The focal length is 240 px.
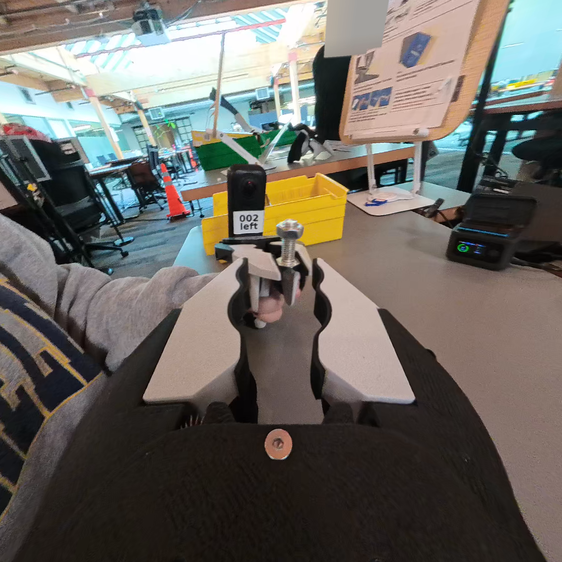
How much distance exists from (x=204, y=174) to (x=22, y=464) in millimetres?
1001

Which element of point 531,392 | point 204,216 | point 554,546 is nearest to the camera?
point 554,546

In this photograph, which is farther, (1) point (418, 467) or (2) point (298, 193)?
(2) point (298, 193)

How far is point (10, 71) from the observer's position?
15.461ft

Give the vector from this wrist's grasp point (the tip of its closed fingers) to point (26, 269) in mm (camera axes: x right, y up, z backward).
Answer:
(-274, -1, -101)

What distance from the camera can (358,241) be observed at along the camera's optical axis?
1.603ft

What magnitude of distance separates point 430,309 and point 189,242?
574mm

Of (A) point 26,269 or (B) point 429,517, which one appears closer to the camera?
(B) point 429,517

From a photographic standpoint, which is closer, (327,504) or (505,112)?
(327,504)

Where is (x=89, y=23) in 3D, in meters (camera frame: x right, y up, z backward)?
(-3.275, 4.394, -4.024)

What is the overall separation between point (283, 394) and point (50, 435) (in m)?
0.21

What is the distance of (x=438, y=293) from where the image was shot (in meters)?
0.32

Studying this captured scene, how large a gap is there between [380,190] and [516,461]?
72.3cm

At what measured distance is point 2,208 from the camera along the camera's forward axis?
0.61 m

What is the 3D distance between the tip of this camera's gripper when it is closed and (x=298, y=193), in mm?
524

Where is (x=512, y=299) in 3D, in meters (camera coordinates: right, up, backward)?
(0.285, -0.023, -0.291)

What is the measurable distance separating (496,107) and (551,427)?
222.8cm

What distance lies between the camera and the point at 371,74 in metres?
0.58

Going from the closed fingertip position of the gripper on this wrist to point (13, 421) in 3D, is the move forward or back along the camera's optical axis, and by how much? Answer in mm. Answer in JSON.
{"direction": "forward", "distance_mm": 28}

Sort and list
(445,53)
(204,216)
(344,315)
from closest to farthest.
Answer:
(344,315) < (445,53) < (204,216)

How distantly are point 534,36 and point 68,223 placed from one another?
5993 millimetres

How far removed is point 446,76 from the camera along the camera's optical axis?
453mm

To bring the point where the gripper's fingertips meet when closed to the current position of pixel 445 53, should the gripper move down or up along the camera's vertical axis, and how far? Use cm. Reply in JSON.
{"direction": "up", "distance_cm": 41.7}

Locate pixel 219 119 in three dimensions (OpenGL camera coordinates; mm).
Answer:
(-754, 1990, -2911)

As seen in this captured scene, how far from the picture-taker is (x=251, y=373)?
264mm

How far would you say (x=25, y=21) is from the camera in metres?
3.88

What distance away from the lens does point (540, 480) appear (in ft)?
0.51
